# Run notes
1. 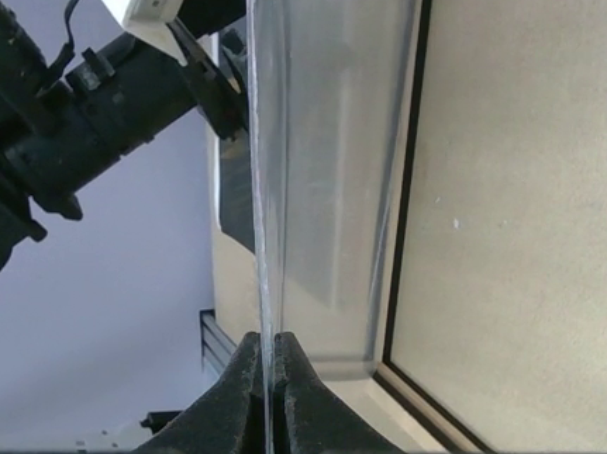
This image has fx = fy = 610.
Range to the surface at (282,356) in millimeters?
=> 121
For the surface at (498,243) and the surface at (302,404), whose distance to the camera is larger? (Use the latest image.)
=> surface at (498,243)
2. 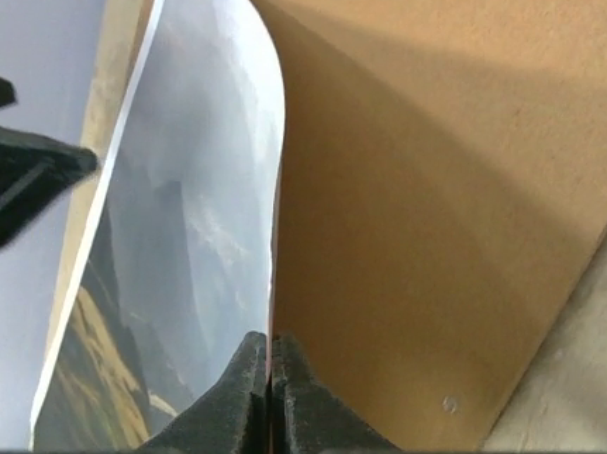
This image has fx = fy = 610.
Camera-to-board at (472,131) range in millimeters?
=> 170
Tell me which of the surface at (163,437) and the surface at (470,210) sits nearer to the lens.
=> surface at (163,437)
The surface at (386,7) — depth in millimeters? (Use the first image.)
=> 371
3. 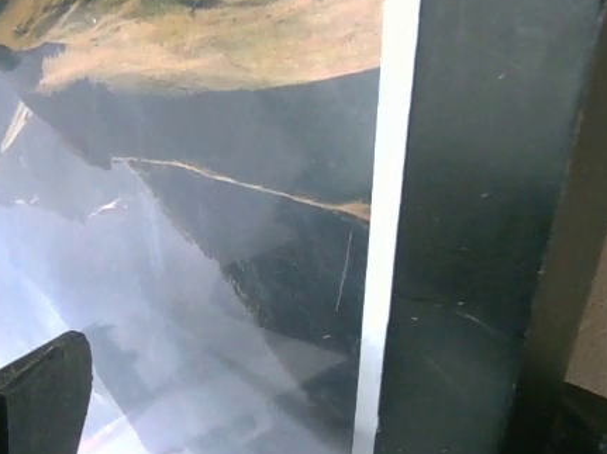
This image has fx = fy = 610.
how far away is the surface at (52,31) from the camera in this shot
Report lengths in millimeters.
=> 186
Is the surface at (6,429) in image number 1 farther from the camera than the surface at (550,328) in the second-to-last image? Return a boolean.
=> true
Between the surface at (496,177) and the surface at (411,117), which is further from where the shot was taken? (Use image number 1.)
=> surface at (411,117)
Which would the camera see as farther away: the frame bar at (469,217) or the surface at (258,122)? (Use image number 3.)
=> surface at (258,122)
